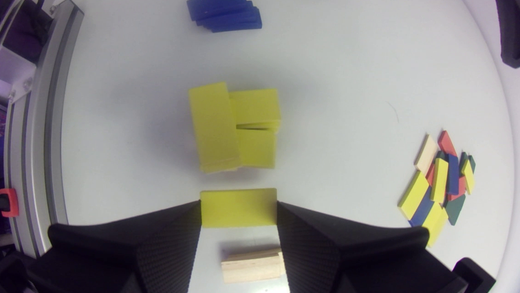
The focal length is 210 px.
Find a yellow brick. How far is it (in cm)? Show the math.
Position in the image: (238, 216)
Opposite edges: (238, 189), (239, 227)
Span in the image = √((239 - 238)² + (227 - 189)²) = 38 px
Physical span ≈ 2.6 cm
Depth = focal length × physical span / span in the image = 210 × 2.6 / 38 = 14.4 cm
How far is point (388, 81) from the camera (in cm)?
15.3
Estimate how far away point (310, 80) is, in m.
0.152
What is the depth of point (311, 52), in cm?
15.4
